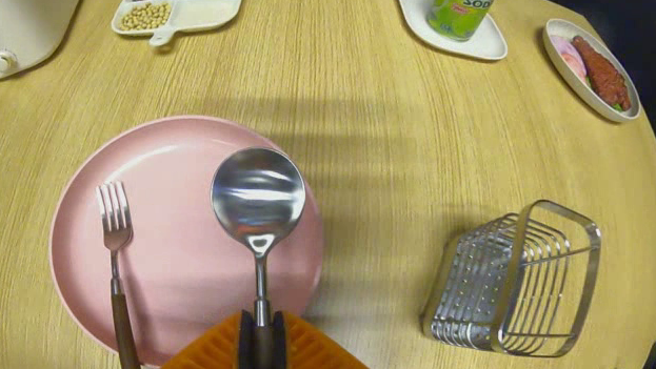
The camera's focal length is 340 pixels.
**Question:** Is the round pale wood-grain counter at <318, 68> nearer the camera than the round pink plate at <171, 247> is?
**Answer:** no

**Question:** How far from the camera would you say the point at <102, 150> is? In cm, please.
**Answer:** 22.8 centimetres

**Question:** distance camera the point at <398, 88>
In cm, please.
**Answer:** 32.0 centimetres

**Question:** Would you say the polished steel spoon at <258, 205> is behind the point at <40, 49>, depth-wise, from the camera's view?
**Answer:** no

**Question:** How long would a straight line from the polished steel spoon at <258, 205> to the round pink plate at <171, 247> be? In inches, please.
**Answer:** 4.9 inches

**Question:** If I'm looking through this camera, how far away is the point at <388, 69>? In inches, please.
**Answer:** 13.0 inches

